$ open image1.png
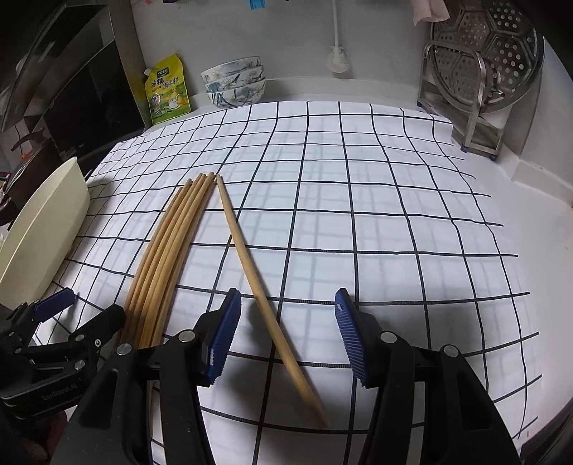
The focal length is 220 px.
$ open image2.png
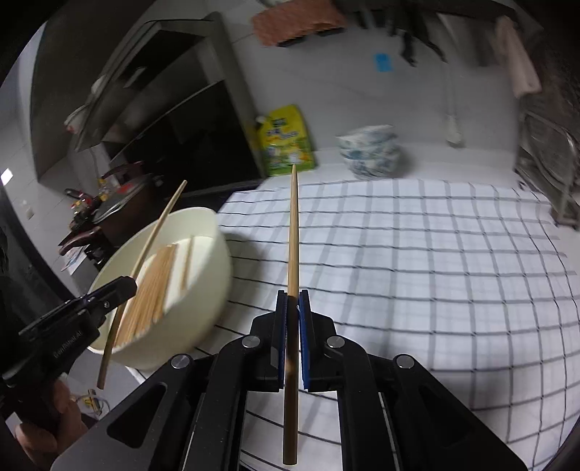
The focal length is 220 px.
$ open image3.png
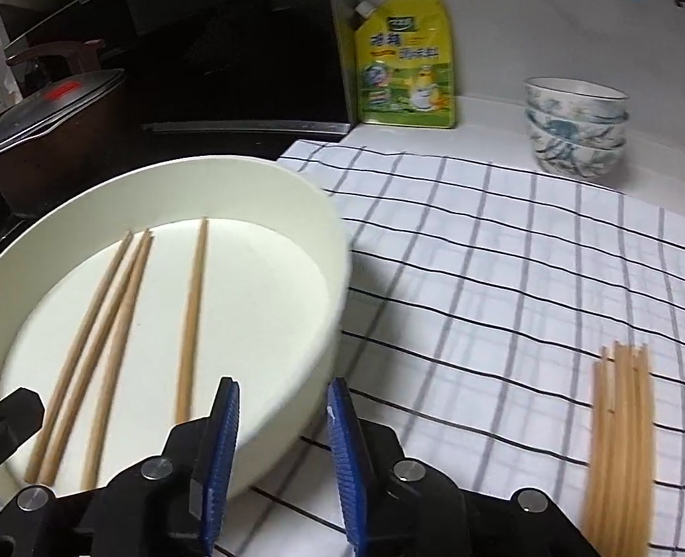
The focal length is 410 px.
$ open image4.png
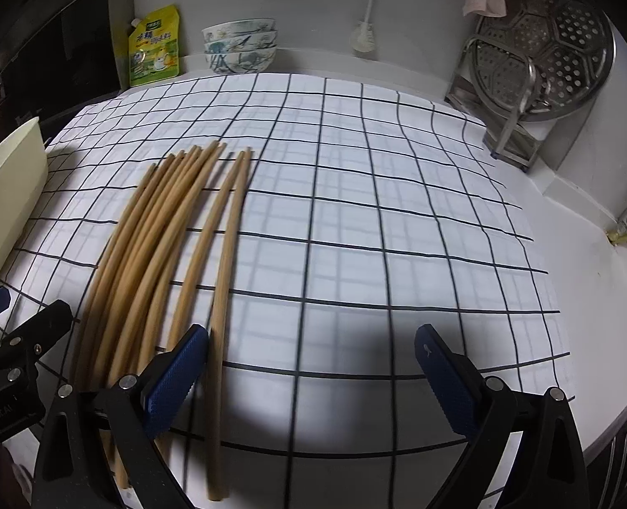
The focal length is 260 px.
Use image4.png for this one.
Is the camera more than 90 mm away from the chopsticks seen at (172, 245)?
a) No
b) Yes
b)

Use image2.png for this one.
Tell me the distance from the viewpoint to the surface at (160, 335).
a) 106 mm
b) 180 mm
b)

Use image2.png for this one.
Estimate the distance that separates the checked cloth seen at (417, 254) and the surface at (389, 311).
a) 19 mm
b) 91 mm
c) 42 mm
b)

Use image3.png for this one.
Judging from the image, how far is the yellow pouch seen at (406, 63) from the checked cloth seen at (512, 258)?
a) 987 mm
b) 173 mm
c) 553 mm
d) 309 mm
d)

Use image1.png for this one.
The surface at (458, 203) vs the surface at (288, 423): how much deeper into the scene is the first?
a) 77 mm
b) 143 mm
a)

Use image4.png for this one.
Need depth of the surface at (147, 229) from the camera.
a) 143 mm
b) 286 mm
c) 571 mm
a)

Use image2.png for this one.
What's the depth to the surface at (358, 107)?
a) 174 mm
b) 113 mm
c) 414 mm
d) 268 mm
c)

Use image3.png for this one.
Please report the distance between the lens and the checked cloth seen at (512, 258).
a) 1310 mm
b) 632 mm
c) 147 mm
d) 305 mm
d)

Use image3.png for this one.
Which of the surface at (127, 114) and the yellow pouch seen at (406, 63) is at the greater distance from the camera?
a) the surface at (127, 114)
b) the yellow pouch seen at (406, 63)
b)

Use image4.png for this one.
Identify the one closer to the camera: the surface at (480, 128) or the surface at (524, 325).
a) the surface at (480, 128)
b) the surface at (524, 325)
b)

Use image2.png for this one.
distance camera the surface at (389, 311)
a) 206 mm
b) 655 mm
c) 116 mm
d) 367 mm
a)

